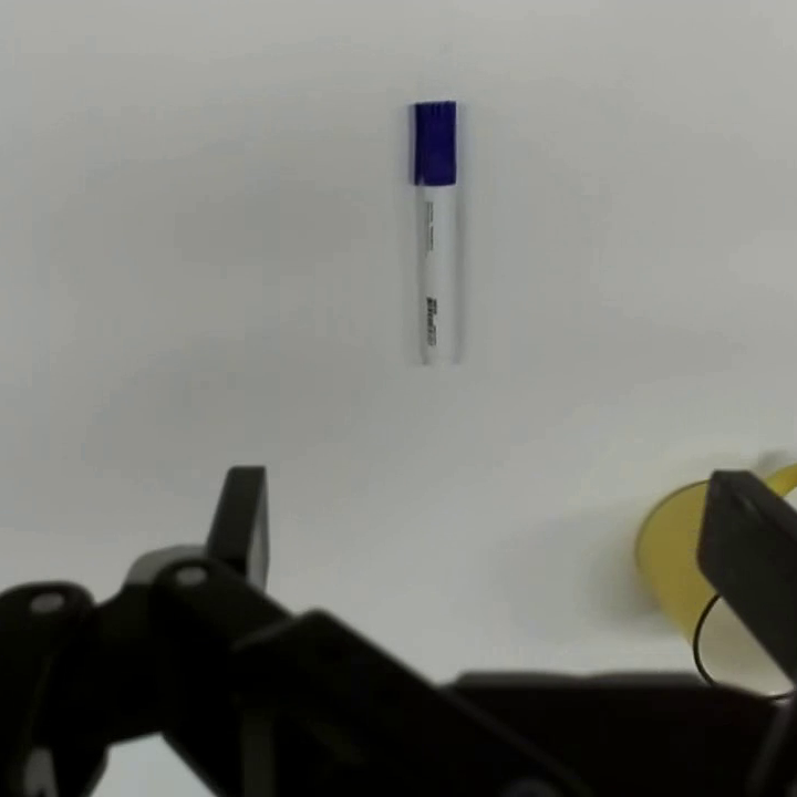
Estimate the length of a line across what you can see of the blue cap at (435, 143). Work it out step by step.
Physical span ≈ 3.7 cm
Edge pixels: (435, 102), (435, 185)
Span in pixels = 185 - 102 = 83 px
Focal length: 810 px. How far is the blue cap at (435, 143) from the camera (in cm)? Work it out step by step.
Depth = focal length * physical span / span in pixels = 810 * 3.7 / 83 = 36.1 cm
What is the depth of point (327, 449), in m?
0.449
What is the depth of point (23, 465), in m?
0.437
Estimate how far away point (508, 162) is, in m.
0.394
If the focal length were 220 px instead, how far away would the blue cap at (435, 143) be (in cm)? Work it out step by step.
Depth = focal length * physical span / span in pixels = 220 * 3.7 / 83 = 9.8 cm
